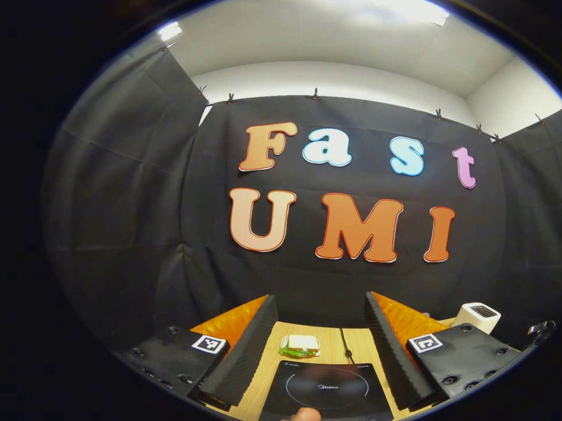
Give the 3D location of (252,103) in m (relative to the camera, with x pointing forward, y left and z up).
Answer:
(0.972, 0.208, 0.737)

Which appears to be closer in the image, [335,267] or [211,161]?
[335,267]

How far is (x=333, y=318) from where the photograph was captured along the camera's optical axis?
2.272ft

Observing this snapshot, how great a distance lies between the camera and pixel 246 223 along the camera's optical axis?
81.6 cm

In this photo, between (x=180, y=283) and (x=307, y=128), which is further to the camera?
(x=307, y=128)

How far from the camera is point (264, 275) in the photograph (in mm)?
776

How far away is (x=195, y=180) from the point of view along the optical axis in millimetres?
864

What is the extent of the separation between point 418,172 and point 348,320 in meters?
0.847

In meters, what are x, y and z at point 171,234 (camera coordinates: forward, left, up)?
(0.749, 0.511, -0.118)

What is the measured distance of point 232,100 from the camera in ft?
3.300

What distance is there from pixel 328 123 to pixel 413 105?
0.722m

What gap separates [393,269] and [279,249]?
19.59 inches

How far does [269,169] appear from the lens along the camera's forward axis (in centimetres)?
83.8

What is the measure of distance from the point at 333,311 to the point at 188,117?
4.327 ft

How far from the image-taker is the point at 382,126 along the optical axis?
0.751 metres

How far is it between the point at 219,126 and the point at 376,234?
1035mm

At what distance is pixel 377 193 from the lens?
700mm

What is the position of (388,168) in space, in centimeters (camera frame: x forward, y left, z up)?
(70.7, -46.5, 21.8)

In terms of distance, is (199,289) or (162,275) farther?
(199,289)

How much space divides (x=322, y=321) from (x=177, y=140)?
1.201 m

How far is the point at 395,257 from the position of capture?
0.648m
